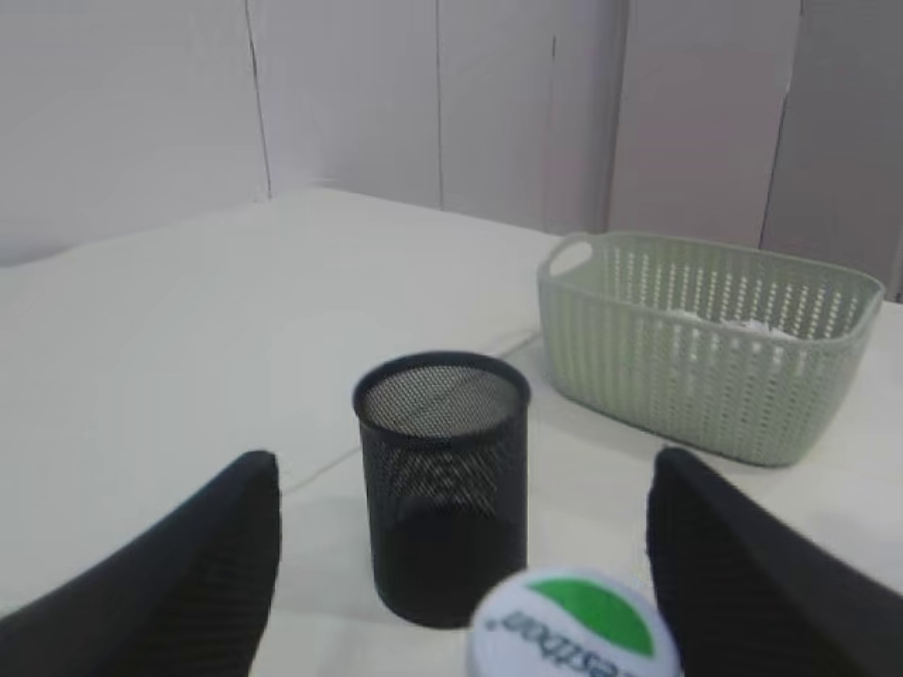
Tell me the horizontal and vertical moves to align the end effector with the bottle at <553, 621>. Answer in m.
right by 0.013 m; down by 0.005 m
The bottle at <553, 621> is how far from the camera?
(A) 0.054 m (B) 0.102 m
B
